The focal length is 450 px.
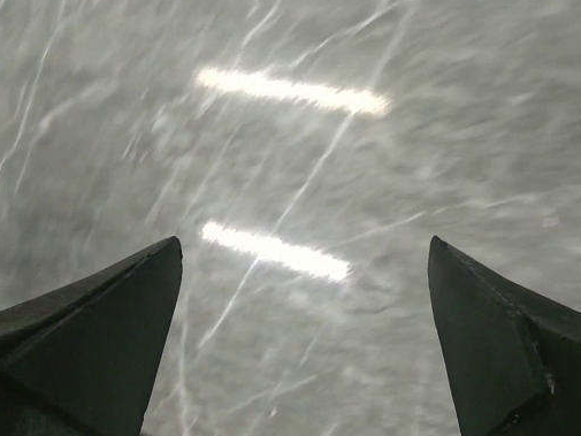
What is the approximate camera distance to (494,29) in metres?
0.286

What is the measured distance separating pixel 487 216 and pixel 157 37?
1.005ft

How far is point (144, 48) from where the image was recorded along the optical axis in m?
0.394

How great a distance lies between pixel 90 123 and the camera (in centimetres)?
42.5

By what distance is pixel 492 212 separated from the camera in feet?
0.984

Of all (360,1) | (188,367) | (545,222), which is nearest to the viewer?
(545,222)

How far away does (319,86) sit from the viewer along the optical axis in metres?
0.337

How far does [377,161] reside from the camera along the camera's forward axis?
32.7 cm

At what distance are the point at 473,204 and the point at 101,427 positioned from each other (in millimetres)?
269

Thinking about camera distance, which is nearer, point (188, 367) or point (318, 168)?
point (318, 168)

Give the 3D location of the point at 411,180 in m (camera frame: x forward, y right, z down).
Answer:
(0.319, 0.087, -0.027)

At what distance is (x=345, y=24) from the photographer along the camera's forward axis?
32.4 cm

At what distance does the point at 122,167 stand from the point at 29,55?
0.512 feet

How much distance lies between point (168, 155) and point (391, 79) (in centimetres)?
20.0

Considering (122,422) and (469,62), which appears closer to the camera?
(122,422)

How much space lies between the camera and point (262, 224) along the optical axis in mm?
368

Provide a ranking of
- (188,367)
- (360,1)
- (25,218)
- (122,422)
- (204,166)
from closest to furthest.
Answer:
(122,422) < (360,1) < (204,166) < (188,367) < (25,218)

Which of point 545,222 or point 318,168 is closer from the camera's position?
point 545,222

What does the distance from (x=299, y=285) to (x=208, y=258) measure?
0.277ft

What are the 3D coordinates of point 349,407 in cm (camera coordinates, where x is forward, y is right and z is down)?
(35.7, 4.6, 14.8)

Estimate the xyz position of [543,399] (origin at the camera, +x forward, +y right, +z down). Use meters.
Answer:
(0.070, 0.040, 0.029)

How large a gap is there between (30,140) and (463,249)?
417 millimetres

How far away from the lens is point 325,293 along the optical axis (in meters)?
0.354
